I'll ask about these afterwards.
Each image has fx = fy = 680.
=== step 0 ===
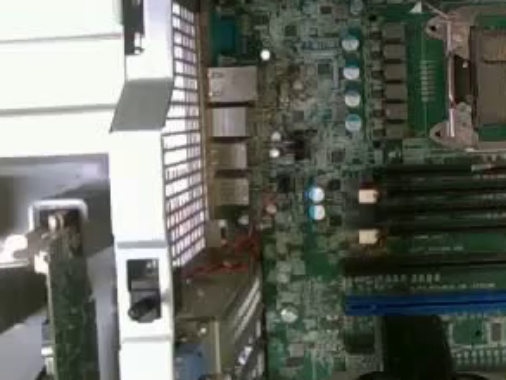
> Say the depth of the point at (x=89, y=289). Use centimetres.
37.0
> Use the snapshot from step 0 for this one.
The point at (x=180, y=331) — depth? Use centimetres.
25.5
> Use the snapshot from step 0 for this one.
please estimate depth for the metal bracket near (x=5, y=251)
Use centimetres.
27.4
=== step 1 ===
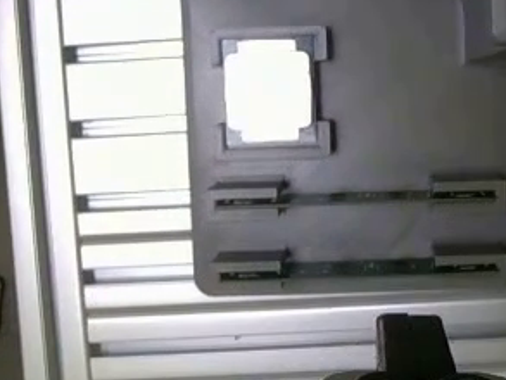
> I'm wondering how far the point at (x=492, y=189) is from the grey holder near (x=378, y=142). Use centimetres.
6.2
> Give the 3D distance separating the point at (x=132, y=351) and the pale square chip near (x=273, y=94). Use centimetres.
16.6
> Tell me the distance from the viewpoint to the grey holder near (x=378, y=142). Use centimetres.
34.1
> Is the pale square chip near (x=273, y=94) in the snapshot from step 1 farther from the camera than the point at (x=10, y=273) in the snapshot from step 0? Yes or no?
No
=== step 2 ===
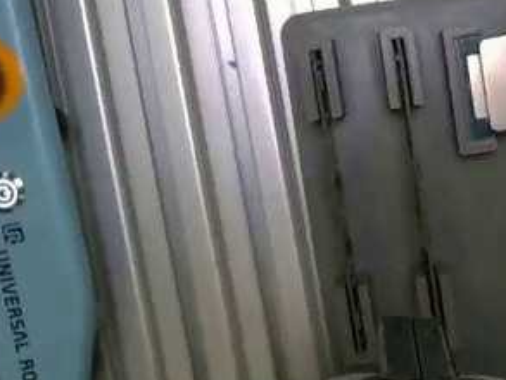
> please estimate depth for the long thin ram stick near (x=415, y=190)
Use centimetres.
31.1
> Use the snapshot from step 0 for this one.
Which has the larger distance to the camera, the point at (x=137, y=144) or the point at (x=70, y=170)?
point at (x=70, y=170)
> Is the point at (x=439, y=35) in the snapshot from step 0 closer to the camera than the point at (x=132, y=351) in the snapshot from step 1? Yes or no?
Yes
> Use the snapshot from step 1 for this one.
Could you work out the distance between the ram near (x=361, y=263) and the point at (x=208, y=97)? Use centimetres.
11.6
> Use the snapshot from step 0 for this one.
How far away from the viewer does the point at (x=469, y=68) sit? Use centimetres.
33.7
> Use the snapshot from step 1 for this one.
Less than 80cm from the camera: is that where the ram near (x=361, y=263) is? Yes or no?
Yes
